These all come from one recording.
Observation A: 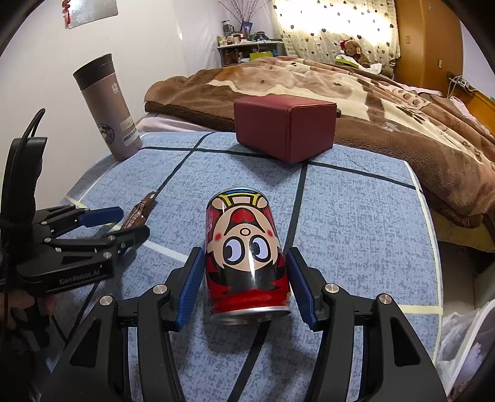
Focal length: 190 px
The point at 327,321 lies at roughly 6.1 cm from the camera.
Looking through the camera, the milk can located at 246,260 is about 9.8 cm away.
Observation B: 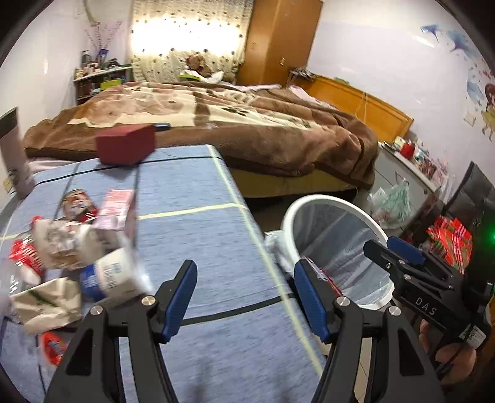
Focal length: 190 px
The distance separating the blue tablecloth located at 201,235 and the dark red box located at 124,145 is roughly 22.1 cm.
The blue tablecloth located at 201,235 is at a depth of 24.4 cm.
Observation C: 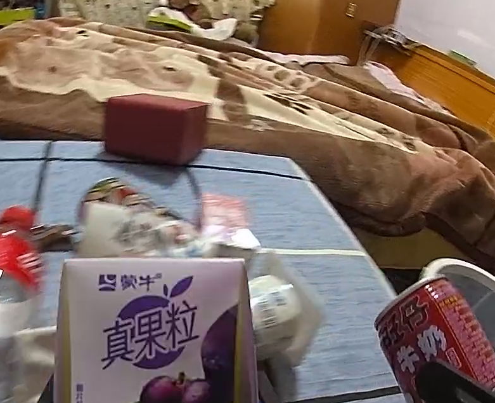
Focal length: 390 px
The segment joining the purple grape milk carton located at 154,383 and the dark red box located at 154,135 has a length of 36.5 cm.
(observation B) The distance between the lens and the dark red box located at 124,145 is 27.7 cm.
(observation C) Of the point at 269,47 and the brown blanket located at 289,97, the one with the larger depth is the point at 269,47.
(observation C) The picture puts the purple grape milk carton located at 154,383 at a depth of 7.6 cm.
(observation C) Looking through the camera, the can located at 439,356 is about 14.6 cm away.
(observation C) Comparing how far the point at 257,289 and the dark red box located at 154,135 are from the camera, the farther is the dark red box located at 154,135.
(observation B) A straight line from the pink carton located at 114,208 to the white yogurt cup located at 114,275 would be 8.4 cm long.
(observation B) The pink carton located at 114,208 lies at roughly 18.2 cm from the camera.
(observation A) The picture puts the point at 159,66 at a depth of 106.9 cm.
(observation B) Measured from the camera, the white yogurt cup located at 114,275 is 13.5 cm away.
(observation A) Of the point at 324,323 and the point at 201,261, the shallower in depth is the point at 324,323.
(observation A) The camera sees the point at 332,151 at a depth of 23.1 cm.
